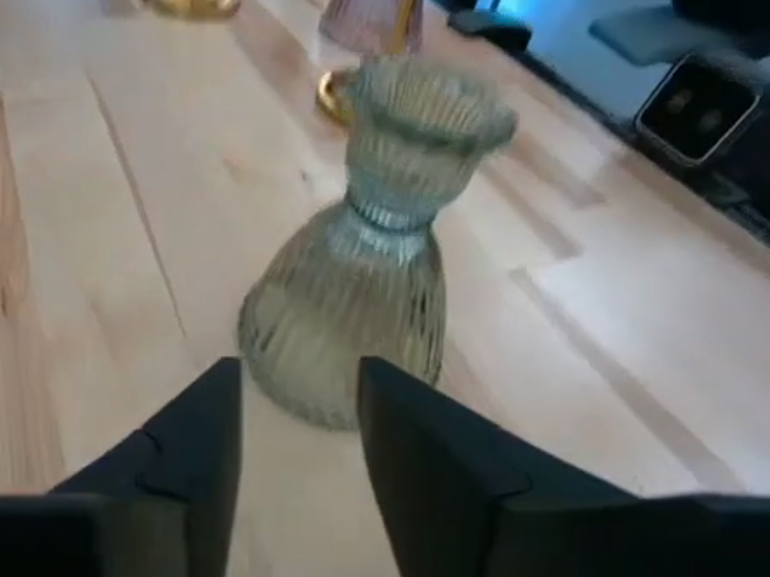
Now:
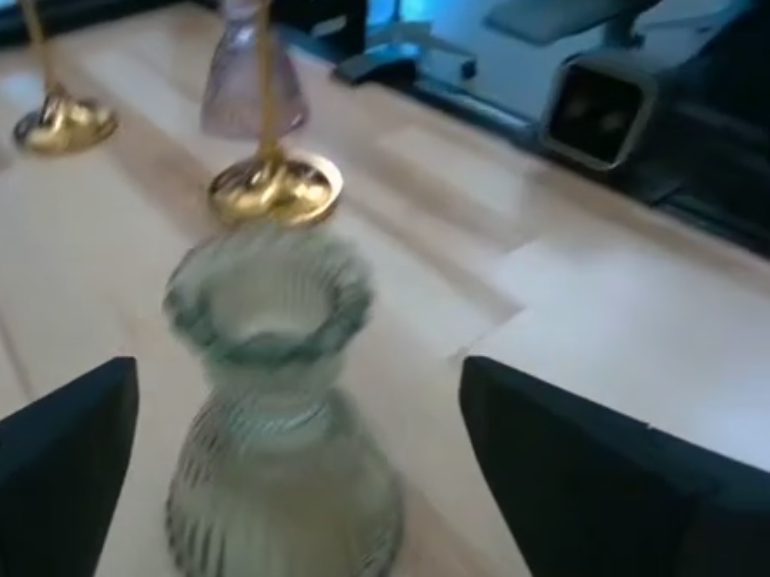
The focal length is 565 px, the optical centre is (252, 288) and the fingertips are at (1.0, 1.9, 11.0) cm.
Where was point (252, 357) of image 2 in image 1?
[419, 137]
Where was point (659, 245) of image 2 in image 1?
[717, 242]
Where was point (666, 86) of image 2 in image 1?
out of view
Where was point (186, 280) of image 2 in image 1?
[382, 73]
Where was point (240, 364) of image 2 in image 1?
[406, 140]
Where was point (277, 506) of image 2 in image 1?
[345, 314]
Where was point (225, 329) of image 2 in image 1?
[402, 110]
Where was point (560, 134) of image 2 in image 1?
[652, 123]
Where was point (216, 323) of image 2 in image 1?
[398, 104]
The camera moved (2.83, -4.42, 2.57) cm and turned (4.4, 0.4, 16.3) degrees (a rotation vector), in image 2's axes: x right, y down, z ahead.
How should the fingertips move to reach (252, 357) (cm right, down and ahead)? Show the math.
In image 1: (419, 137)
Lens distortion: small
Without the rotation = (419, 137) rotated by (-4.4, -0.4, -16.3) degrees = (370, 143)
Parallax in y = 143 - 357 = -214 px
Pixels from centre = 143 - 288 = -145 px
Depth = (focal length * move down - pixels from centre * move ahead) / parallax = (565 * (-4.42) - (-145) * 2.57) / (-214) = (-2497.3 - (-372.65)) / (-214) = -2124.65 / (-214) = 9.9 cm
Right of the camera = (x - centre x) * depth / focal length = (252 - 252) * 9.9 / 565 = 0.0 cm
Down from the camera = (y - centre y) * depth / focal length = (357 - 288) * 9.9 / 565 = 1.2 cm
From the fingertips = (right, down, depth) - fingertips = (0.0, 1.2, 9.9) - (1.0, 1.9, 11.0) = (-1.0, -0.7, -1.1) cm
Between the fingers? yes
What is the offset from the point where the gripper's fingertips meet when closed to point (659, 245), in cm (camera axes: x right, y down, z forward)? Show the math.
In image 1: (717, 242)
Lens distortion: small
Without the rotation = (717, 242) rotated by (-4.4, -0.4, -16.3) degrees = (680, 159)
Parallax in y = 159 - 245 = -86 px
Pixels from centre = 159 - 288 = -129 px
Depth = (focal length * move down - pixels from centre * move ahead) / parallax = (565 * (-4.42) - (-129) * 2.57) / (-86) = (-2497.3 - (-331.53)) / (-86) = -2165.77 / (-86) = 25.2 cm
Right of the camera ≈ 18.4 cm
Down from the camera ≈ -1.9 cm
From the fingertips = (right, down, depth) - fingertips = (18.4, -1.9, 25.2) - (1.0, 1.9, 11.0) = (17.4, -3.8, 14.2) cm
Between the fingers? no
